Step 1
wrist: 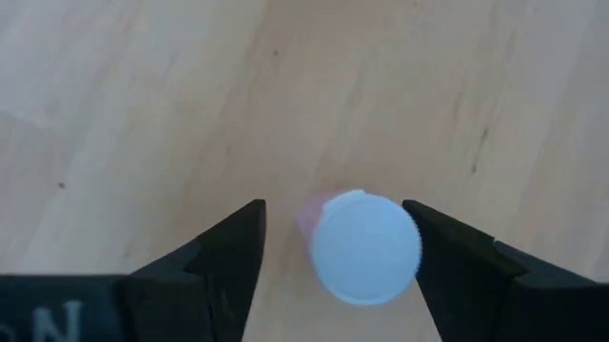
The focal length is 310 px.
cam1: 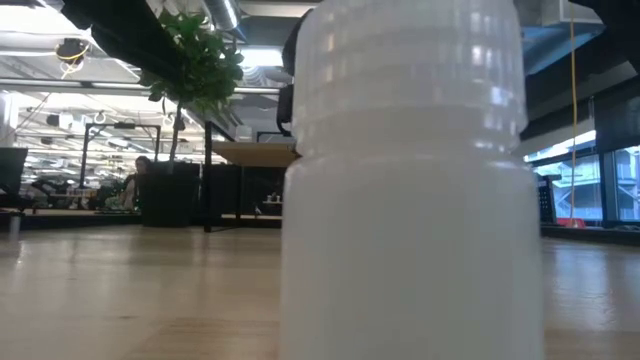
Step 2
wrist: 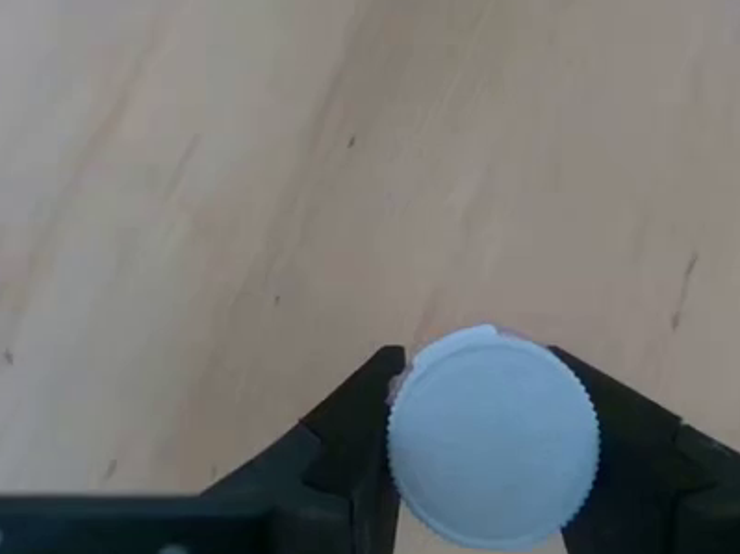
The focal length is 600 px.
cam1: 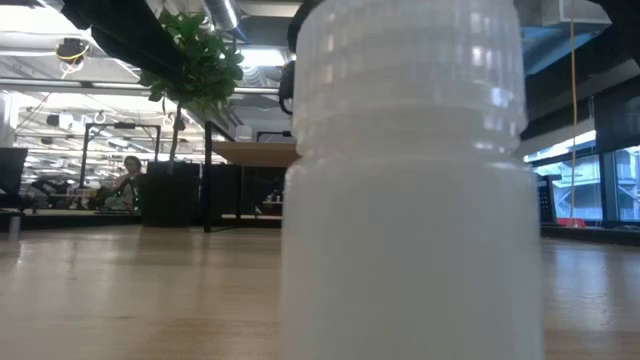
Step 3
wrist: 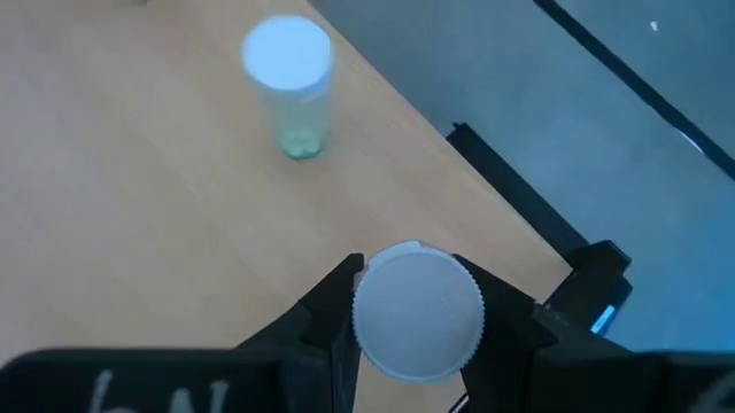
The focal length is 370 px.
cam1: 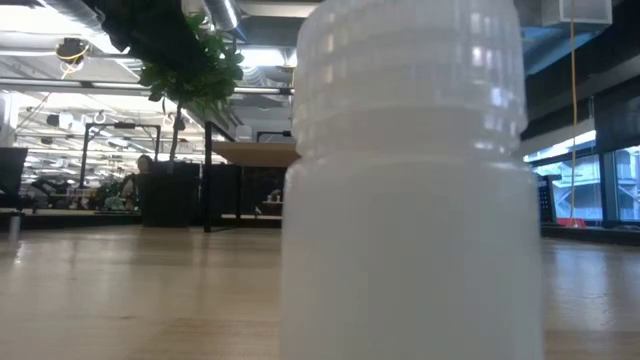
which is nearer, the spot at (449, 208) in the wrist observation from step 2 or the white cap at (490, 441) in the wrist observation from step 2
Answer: The white cap at (490, 441) in the wrist observation from step 2.
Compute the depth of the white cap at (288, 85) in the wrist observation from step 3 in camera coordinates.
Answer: 10.6 cm.
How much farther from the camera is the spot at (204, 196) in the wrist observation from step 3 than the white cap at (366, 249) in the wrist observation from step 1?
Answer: 8.6 cm.
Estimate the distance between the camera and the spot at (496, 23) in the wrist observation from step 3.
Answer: 81.5 cm.
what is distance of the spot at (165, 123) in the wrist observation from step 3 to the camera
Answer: 16.3 cm.
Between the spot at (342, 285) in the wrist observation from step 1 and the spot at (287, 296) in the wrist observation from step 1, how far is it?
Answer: 6.6 cm.
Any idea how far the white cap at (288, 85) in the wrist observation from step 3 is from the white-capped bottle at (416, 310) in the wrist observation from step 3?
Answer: 7.2 cm.
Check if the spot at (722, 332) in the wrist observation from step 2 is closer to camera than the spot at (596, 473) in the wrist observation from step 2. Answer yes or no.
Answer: No.
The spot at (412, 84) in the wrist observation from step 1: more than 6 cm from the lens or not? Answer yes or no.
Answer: Yes.
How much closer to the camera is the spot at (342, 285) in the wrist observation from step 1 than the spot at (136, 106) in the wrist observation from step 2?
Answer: 9.4 cm.
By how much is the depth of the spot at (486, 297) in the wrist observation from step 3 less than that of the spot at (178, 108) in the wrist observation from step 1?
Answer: 5.4 cm.
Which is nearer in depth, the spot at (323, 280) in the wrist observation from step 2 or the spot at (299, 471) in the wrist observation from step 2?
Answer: The spot at (299, 471) in the wrist observation from step 2.
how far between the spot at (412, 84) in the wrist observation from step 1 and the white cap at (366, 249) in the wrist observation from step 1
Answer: 9.5 cm.
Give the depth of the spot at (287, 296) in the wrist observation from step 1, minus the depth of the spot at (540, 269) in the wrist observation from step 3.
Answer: -3.7 cm.
